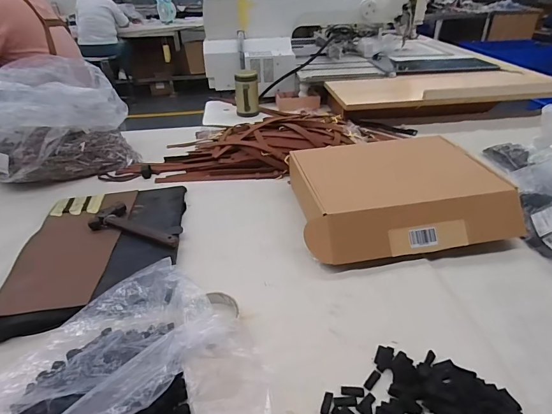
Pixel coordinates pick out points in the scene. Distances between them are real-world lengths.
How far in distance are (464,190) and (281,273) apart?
38.2cm

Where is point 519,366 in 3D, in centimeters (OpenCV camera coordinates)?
(30.3, 19.9, 45.6)

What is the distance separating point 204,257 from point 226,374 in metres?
0.256

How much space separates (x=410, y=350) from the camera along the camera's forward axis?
47.1 centimetres

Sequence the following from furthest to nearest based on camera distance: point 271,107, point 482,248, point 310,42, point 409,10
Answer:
point 310,42 → point 409,10 → point 271,107 → point 482,248

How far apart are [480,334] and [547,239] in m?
0.293

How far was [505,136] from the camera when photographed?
1045 mm

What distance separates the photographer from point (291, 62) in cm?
143.9

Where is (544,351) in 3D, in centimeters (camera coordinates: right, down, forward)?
(35.2, 18.9, 48.1)

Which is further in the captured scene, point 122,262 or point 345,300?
point 122,262

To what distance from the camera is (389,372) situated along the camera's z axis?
0.446 metres

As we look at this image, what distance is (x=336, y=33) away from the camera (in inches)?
64.67

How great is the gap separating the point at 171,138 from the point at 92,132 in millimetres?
239

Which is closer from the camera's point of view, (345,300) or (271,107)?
(345,300)

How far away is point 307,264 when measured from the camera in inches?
24.25

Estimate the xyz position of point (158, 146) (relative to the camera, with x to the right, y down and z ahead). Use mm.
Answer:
(-341, -177, 1063)

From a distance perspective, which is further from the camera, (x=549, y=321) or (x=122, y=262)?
(x=122, y=262)

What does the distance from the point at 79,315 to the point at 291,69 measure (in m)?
1.217

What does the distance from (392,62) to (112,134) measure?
50.46 inches

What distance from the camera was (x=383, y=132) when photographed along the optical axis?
114.7cm

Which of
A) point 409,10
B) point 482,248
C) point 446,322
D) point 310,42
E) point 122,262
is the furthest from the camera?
point 310,42

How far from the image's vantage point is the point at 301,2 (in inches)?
60.34

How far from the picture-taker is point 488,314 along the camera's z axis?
528 millimetres
